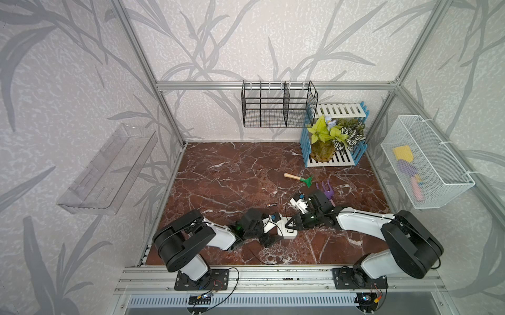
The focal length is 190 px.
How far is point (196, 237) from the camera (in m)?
0.468
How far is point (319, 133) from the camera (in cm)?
95.3
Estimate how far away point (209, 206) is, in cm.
95.3
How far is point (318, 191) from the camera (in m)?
0.743
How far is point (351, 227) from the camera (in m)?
0.604
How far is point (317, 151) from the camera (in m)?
1.120
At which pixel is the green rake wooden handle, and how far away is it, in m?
(308, 180), 1.044 m
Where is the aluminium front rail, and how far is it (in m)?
(243, 279), 0.766 m
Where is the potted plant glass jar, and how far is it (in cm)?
(331, 136), 91.7 cm
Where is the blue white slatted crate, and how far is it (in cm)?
(350, 156), 113.8 cm
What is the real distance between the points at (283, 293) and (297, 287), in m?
0.056
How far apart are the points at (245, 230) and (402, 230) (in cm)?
47.8
